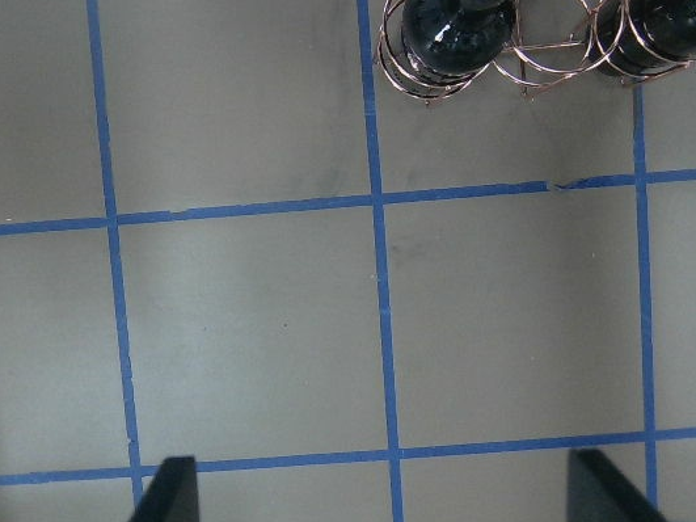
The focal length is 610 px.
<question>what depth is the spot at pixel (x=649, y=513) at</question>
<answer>Approximately 0.117m.</answer>
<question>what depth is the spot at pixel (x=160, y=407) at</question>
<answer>Approximately 0.571m.</answer>
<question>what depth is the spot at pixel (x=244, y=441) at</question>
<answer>Approximately 0.574m.</answer>
